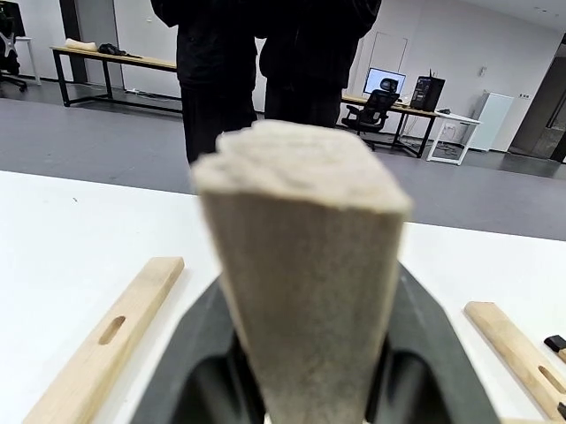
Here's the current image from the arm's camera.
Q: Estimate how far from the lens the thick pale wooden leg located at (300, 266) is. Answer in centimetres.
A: about 5.1 cm
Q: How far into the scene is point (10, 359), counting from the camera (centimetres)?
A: about 20.6 cm
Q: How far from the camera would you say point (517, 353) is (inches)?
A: about 10.4 in
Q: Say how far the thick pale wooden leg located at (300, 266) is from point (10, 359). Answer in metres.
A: about 0.290 m
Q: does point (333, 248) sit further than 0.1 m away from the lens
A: no
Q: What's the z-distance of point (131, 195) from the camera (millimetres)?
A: about 447 mm
